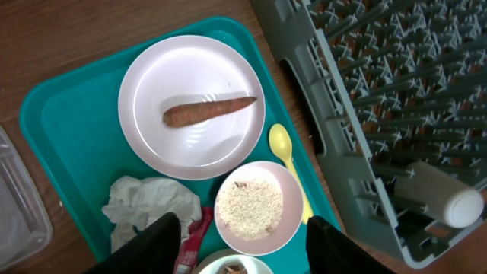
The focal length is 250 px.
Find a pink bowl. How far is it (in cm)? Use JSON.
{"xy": [261, 170], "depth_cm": 33.8}
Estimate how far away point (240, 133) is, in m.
0.343
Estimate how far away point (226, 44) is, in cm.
34.7
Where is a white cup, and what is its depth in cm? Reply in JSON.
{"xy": [453, 201], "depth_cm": 31.4}
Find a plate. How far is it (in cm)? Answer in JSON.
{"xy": [190, 69], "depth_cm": 33.1}
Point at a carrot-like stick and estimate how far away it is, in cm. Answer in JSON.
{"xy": [186, 114], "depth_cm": 30.3}
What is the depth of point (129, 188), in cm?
29.9
